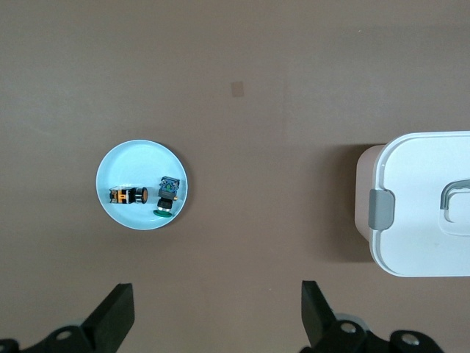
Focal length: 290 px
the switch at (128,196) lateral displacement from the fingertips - 20 cm left.
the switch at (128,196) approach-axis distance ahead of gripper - 39 cm.
